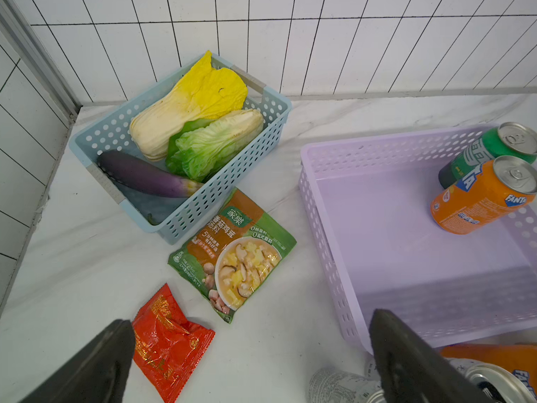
Prompt: wrist camera vertical offset from the tool axis to the silver can at pixel (x=335, y=386)
Response: down 16.4 cm

Prompt: How far to the left or right of where the gripper is pointing is the orange aluminium drink can at pixel (x=502, y=185)?
Response: right 31.4 cm

Prompt: Fingertips: closer than 80 cm to the lilac basket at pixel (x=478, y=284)? Answer yes or no.
Response: yes

